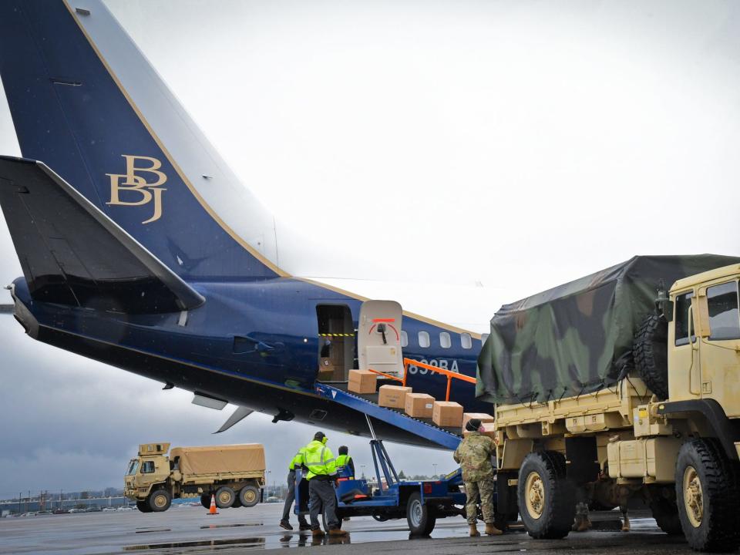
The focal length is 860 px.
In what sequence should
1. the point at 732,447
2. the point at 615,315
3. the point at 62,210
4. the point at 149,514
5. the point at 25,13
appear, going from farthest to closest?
the point at 149,514, the point at 25,13, the point at 62,210, the point at 615,315, the point at 732,447

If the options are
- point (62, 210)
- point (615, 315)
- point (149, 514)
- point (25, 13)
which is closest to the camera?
point (615, 315)

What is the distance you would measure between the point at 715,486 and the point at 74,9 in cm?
1418

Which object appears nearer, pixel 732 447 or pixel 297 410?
pixel 732 447

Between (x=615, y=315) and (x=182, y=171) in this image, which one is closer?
(x=615, y=315)

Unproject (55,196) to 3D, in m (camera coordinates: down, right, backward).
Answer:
(-1.15, -4.50, -12.32)

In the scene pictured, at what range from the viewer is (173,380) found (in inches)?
666

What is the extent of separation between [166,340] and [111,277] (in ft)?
6.26

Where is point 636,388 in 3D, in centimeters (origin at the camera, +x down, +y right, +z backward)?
(121, 290, -939)

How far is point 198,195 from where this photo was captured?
1783cm

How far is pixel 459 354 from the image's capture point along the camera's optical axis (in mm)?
19000

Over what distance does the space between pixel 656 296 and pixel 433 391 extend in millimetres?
9397

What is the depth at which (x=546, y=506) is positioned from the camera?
10609mm

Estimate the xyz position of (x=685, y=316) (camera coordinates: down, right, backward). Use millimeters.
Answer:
(398, 3226, -8805)

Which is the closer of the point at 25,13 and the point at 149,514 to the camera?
the point at 25,13

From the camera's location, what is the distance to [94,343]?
15750mm

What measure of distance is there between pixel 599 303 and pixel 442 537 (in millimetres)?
4443

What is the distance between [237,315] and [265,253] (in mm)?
2083

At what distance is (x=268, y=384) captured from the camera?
56.2 feet

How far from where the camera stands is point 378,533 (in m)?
14.6

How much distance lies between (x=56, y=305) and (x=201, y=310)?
2.68 meters

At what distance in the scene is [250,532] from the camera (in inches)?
620

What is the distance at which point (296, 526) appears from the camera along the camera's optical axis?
17281mm
